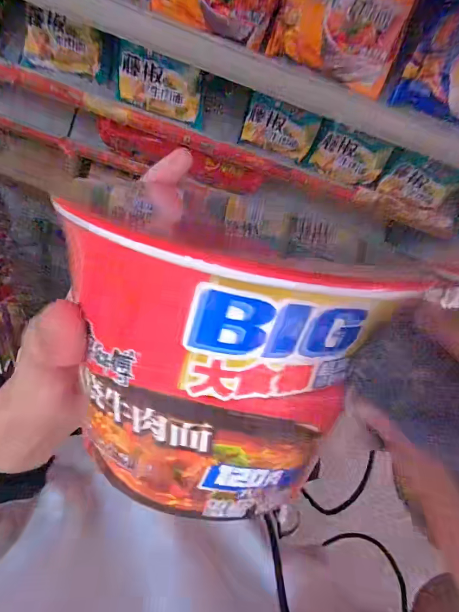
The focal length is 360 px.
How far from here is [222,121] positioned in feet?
2.129

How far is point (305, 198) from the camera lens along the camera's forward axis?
2.436 ft

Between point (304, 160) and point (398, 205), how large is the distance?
0.211m

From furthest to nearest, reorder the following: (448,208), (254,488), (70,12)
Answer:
(448,208) > (70,12) > (254,488)

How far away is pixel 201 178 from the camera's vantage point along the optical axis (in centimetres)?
71.7

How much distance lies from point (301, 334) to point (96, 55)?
72.1cm

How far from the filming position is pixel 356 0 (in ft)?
1.299

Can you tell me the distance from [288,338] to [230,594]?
0.688 ft

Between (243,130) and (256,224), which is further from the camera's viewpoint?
(256,224)

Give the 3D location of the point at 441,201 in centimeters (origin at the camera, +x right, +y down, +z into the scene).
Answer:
(39.5, -19.4, 66.4)

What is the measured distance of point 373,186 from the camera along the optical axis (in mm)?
704

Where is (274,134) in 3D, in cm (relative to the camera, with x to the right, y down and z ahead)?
(8.2, -31.3, 65.3)

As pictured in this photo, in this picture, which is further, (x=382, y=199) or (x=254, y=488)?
(x=382, y=199)

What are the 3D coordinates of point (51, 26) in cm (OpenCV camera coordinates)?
(-29.2, -45.8, 58.7)

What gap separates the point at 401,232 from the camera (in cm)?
74.7

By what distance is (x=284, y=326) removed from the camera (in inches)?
3.73

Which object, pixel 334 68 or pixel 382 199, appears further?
pixel 382 199

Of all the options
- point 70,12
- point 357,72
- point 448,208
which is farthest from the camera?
point 448,208

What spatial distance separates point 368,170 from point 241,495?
0.683m

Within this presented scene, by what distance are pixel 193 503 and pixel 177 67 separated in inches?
26.15

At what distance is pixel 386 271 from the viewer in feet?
2.631

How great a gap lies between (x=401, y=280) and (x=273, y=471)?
0.767 m

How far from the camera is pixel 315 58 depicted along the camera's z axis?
17.50 inches
